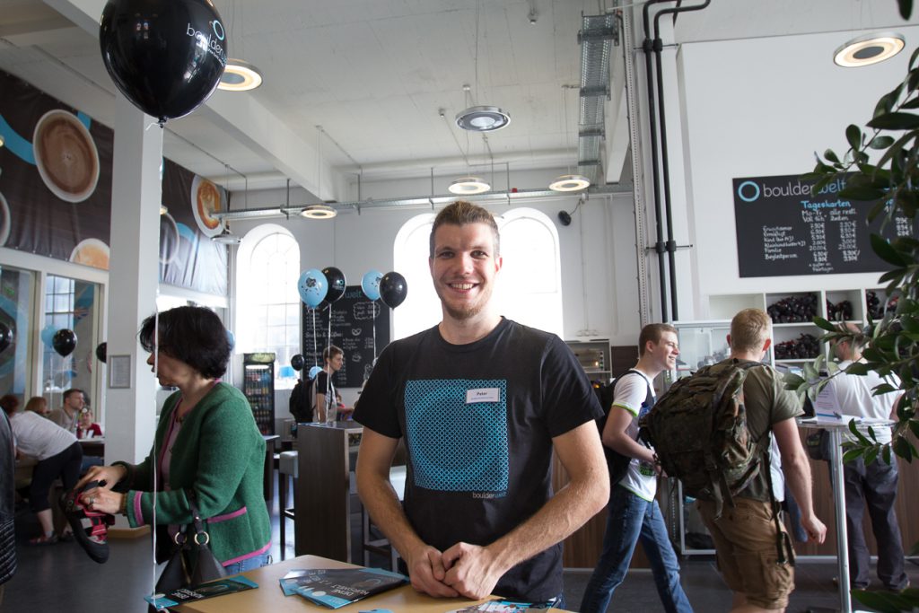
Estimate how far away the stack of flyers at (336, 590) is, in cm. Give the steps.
Opposite edges: (279, 585), (408, 581)
True span ≈ 28.2 cm
Span in pixels = √((408 − 279)² + (585 − 581)²) = 129 px
Focal length ≈ 660 px
Distance from the camera = focal length × true span ÷ span in pixels = 660 × 28.2 ÷ 129 = 144.3 cm
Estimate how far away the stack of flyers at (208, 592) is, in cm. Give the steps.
Opposite edges: (147, 603), (248, 578)
True span ≈ 22.8 cm
Span in pixels = √((248 − 147)² + (603 − 578)²) = 104 px
Distance from the camera = focal length × true span ÷ span in pixels = 660 × 22.8 ÷ 104 = 144.7 cm
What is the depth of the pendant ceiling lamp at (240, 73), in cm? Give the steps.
Opposite edges: (220, 80), (262, 80)
True span ≈ 37.0 cm
Span in pixels = 262 − 220 = 42 px
Distance from the camera = focal length × true span ÷ span in pixels = 660 × 37.0 ÷ 42 = 581.4 cm
